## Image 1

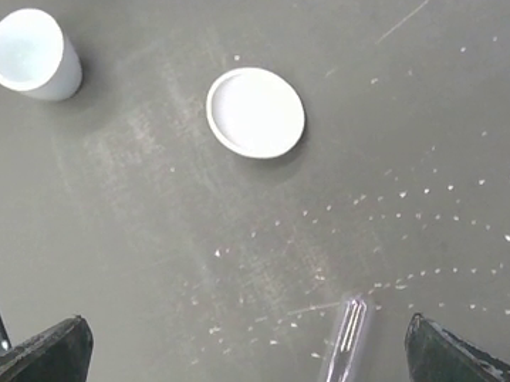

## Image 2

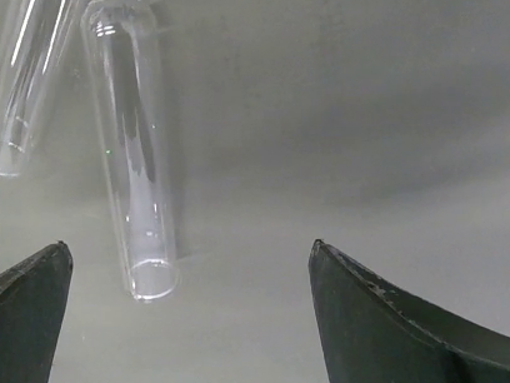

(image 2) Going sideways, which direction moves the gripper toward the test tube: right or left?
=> Left
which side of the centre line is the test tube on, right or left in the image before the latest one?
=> Right
